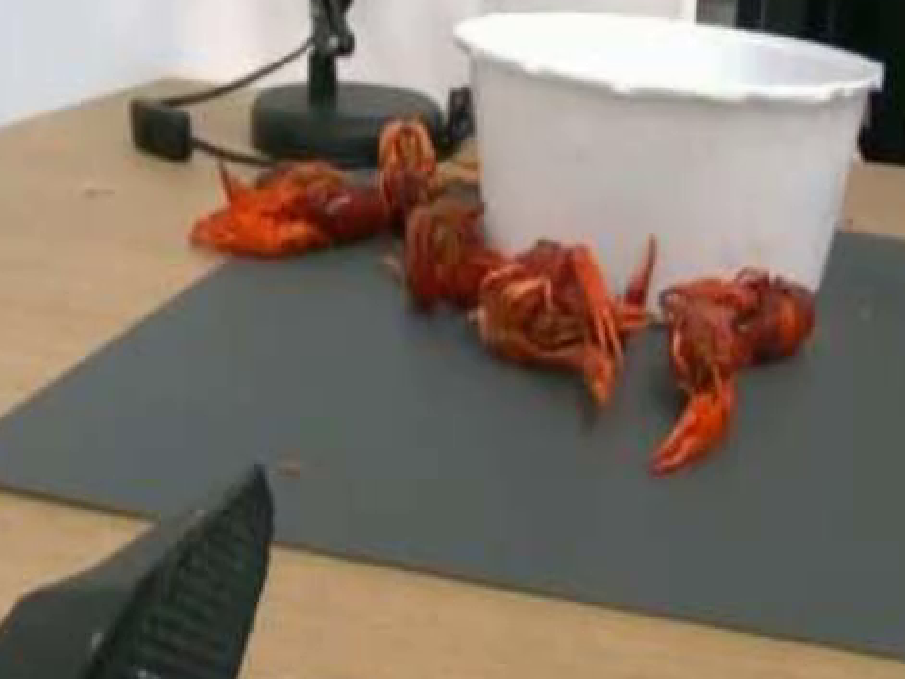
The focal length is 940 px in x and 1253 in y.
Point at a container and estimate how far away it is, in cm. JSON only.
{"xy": [631, 127], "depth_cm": 40.9}
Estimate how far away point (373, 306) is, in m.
0.44
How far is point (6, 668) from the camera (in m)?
0.08
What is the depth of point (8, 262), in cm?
46.6
